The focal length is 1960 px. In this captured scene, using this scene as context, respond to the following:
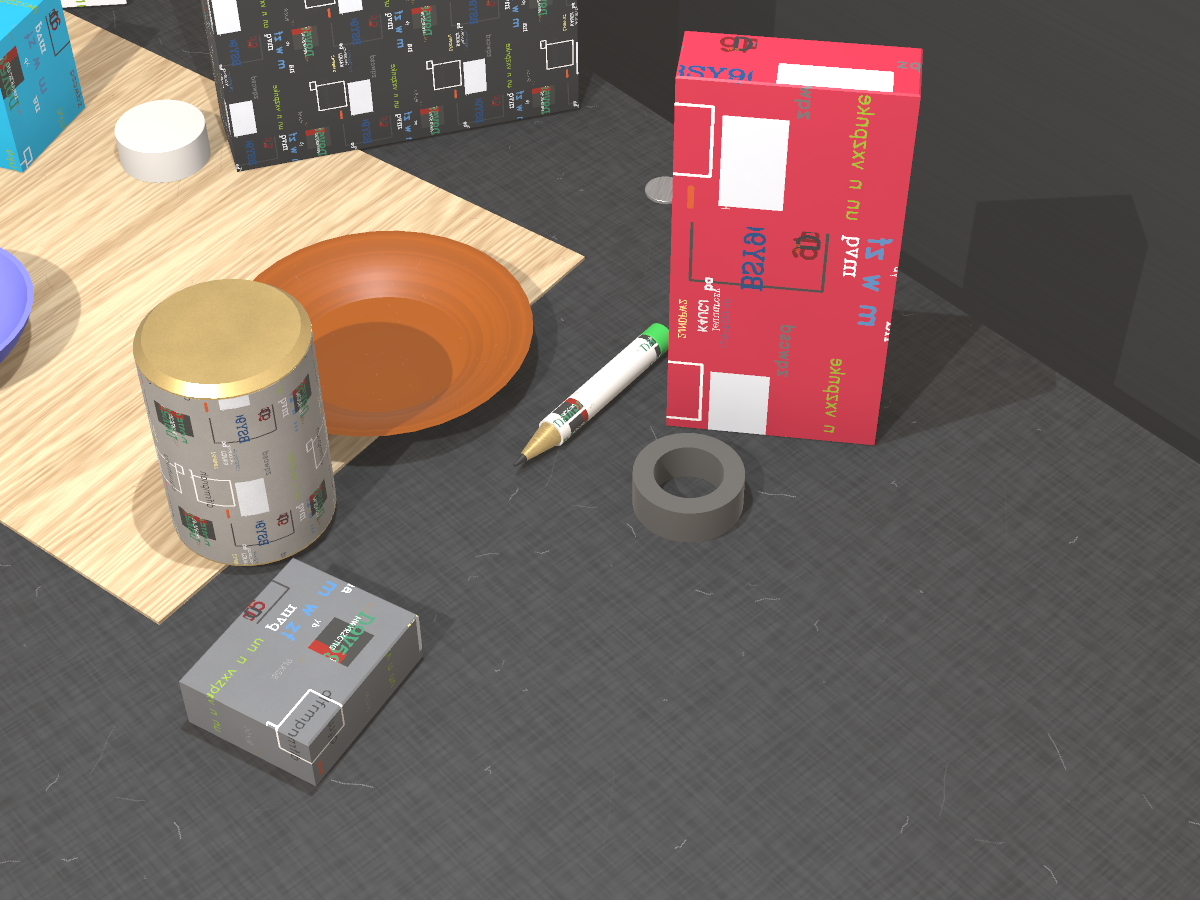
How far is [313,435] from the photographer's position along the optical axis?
83.8 cm

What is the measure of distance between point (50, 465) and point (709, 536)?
0.309 m

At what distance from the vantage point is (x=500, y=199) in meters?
1.055

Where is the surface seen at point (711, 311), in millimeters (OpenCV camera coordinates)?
(50, -62, 876)

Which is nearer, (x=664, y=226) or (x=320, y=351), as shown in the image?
(x=320, y=351)

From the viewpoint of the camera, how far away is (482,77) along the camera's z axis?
3.530ft

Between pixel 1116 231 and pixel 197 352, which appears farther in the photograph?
pixel 1116 231

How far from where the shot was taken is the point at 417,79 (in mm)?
1064

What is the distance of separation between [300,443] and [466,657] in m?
0.115

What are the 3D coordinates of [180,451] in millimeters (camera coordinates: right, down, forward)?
(-175, 1, 818)

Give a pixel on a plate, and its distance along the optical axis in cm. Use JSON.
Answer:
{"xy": [405, 327], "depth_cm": 97.3}

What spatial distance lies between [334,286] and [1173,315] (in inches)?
21.15

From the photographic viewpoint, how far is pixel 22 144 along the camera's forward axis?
1.063 m

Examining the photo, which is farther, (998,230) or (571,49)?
(998,230)

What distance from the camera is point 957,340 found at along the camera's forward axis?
3.194ft

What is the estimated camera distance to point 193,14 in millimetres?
1185

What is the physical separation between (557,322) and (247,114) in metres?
0.212

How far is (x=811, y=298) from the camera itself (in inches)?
33.97
